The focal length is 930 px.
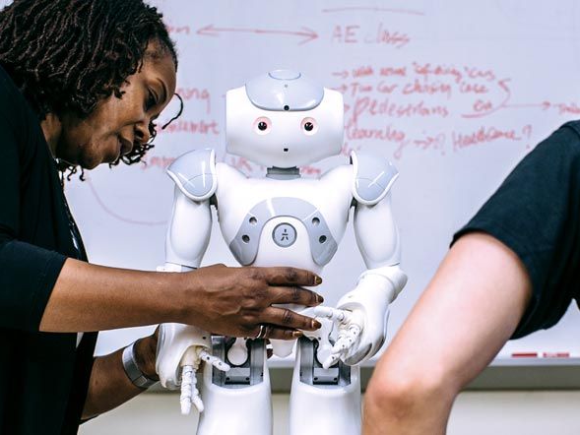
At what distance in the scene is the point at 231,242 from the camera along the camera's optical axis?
1369mm

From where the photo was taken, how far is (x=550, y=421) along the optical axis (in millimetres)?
1932

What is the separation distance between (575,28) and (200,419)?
1208mm

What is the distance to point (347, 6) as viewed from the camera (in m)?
1.98

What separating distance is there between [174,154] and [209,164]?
0.61 m

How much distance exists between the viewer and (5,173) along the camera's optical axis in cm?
108

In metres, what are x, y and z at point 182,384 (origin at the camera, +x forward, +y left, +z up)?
(1.31, 0.15, -0.23)

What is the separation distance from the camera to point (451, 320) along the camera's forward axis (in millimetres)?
701

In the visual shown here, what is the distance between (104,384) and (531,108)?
1085 millimetres

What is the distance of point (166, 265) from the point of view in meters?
1.37

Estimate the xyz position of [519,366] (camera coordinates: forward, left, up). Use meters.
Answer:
(1.92, -0.48, -0.31)

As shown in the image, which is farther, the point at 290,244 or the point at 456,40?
the point at 456,40

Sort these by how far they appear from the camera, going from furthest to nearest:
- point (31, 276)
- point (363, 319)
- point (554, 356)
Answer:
point (554, 356)
point (363, 319)
point (31, 276)

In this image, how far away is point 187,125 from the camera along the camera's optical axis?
197cm

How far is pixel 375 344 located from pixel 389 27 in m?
0.90

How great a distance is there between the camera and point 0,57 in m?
1.24

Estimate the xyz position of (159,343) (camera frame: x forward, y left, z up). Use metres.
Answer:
(1.35, 0.19, -0.18)

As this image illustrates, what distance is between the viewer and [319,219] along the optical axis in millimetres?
1348

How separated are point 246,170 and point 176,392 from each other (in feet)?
1.59

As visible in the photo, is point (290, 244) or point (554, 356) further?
point (554, 356)

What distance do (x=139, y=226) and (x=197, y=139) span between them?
22cm

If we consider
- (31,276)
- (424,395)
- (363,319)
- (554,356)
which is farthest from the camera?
(554,356)

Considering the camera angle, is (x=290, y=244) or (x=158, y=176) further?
(x=158, y=176)
